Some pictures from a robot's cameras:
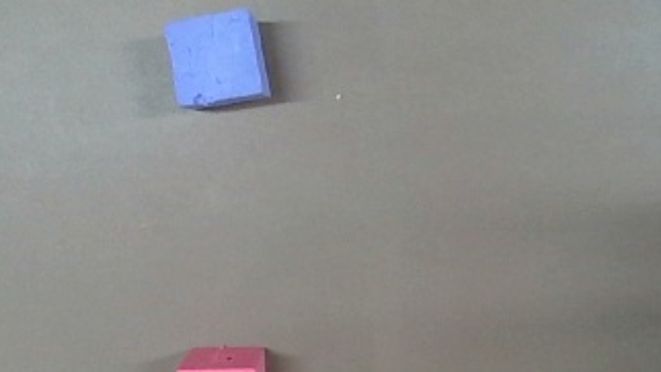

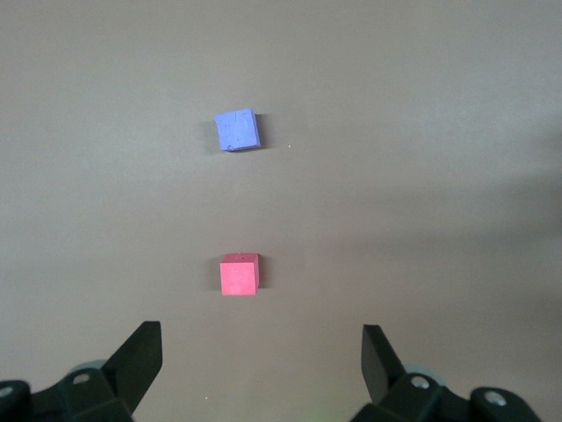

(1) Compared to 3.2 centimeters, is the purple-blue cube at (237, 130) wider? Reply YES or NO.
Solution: YES
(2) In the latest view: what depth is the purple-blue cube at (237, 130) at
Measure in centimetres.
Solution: The depth is 55.7 centimeters.
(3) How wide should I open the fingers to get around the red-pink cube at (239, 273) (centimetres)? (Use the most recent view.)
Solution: 6.9 centimeters wide.
